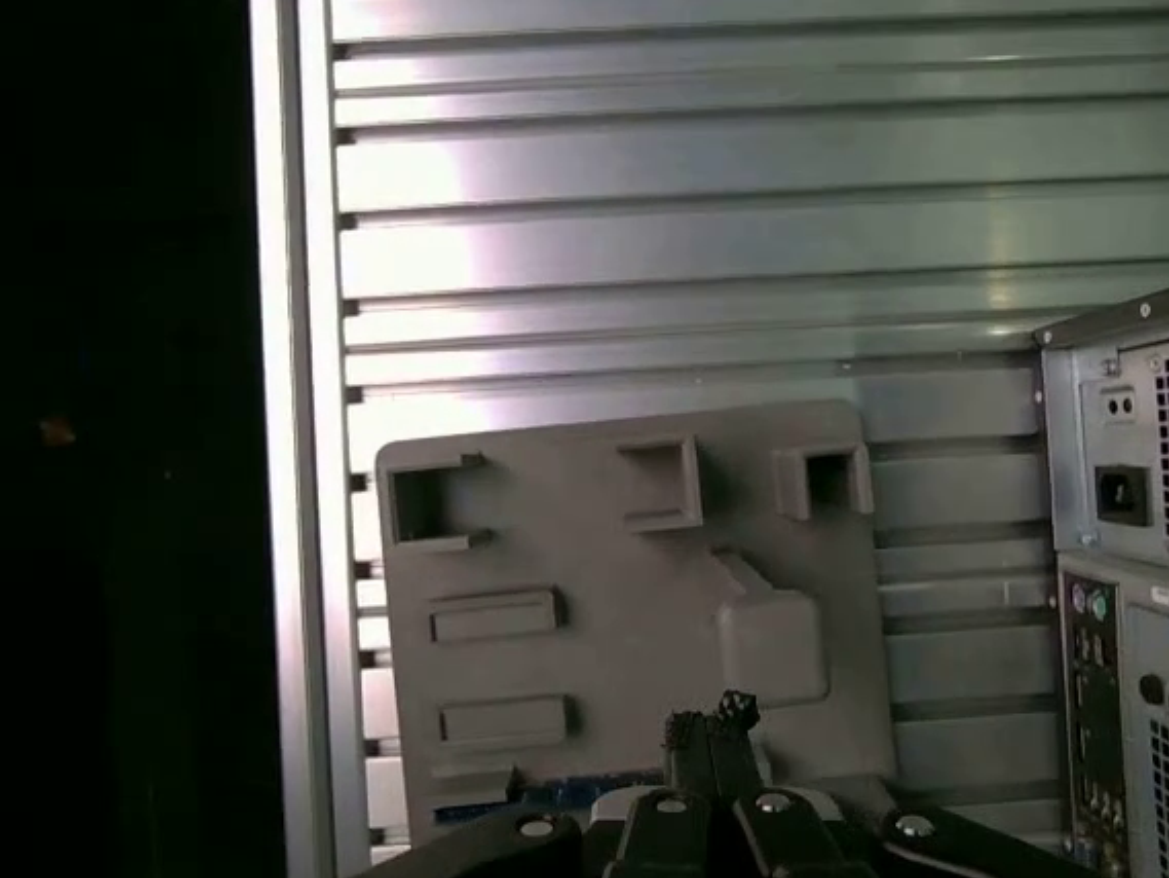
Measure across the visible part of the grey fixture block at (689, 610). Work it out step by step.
True size ~ 21.8 cm
Edges: (391, 644), (879, 590)
Size in pixels = sqrt((879 - 391)**2 + (644 - 590)**2) = 491 px
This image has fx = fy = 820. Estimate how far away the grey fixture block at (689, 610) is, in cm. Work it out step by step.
Distance = focal length * true size / size in pixels = 820 * 21.8 / 491 = 36.4 cm
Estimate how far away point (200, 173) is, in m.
1.143
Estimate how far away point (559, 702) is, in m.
0.349
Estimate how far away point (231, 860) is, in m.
1.116
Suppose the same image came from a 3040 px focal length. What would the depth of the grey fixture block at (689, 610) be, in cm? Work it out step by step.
Distance = focal length * true size / size in pixels = 3040 * 21.8 / 491 = 135.0 cm
